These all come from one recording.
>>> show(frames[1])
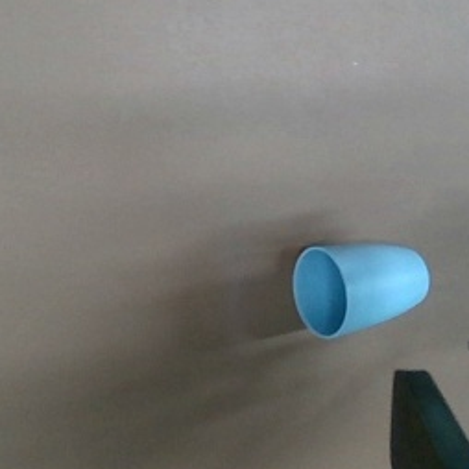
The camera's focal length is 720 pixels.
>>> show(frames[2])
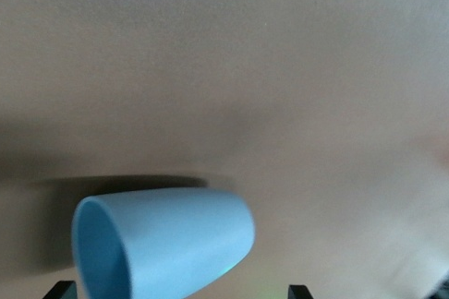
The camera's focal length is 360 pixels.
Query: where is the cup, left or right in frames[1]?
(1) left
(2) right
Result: (2)
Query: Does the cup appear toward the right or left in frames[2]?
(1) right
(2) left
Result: (2)
